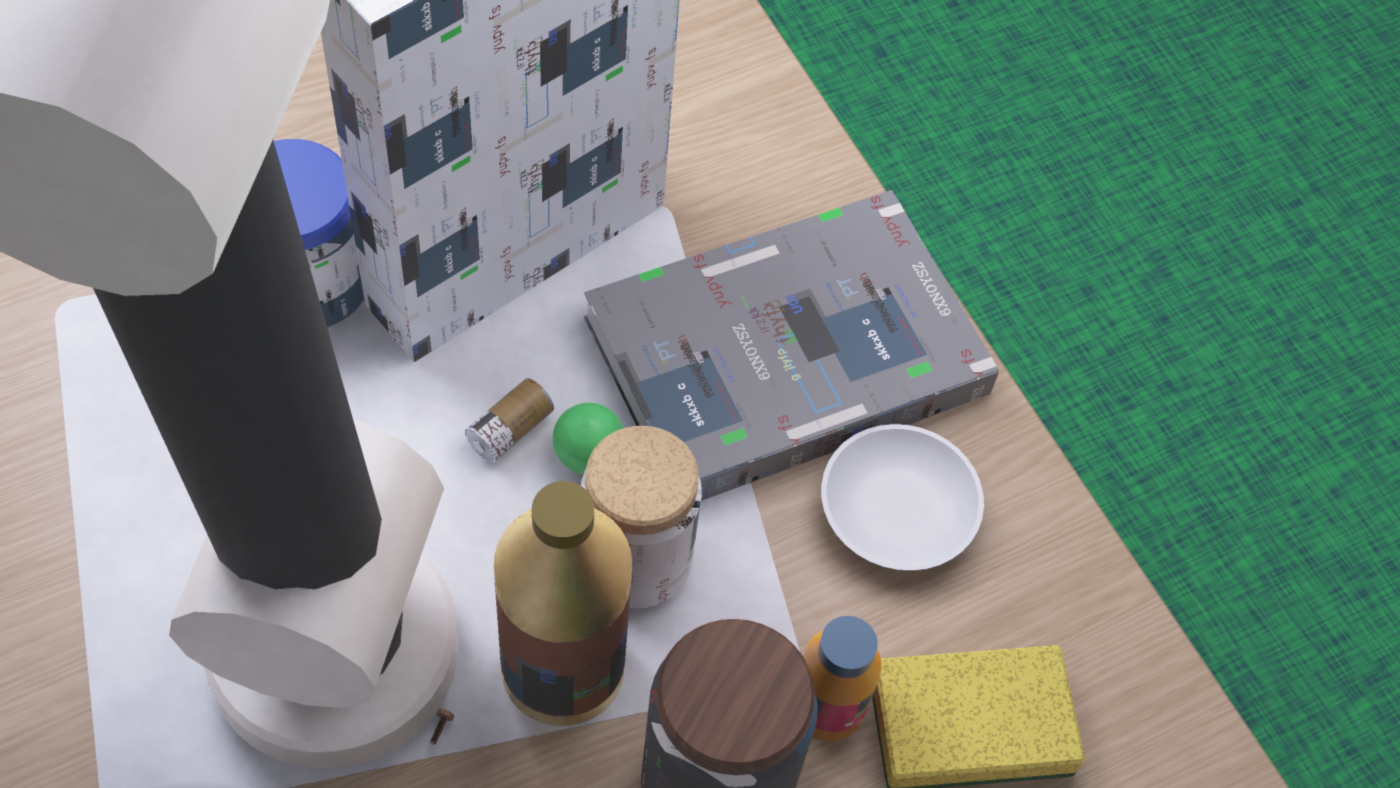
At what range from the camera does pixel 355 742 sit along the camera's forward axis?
1013 millimetres

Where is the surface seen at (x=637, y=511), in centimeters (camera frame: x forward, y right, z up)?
(100.7, -3.3, -6.2)

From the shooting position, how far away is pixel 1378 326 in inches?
87.28

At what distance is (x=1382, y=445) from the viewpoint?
2136 millimetres

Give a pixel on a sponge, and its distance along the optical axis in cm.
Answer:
(976, 718), 105.1 cm

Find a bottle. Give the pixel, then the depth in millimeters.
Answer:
[843,675], 997 millimeters

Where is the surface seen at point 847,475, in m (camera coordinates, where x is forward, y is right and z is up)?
(1.141, 0.088, -0.049)

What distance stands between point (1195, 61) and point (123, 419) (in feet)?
5.43

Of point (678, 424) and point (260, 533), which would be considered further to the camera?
point (678, 424)

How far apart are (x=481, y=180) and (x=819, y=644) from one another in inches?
12.61

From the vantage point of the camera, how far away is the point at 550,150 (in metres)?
1.10

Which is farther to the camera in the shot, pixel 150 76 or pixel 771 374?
pixel 771 374

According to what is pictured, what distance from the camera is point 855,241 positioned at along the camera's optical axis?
120.3 centimetres

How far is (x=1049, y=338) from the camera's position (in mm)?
2180

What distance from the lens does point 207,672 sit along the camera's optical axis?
3.373 ft

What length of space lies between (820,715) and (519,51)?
392mm

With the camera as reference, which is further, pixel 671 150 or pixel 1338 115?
pixel 1338 115

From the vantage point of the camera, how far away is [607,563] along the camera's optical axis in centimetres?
93.7

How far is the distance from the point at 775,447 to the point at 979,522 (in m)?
0.13
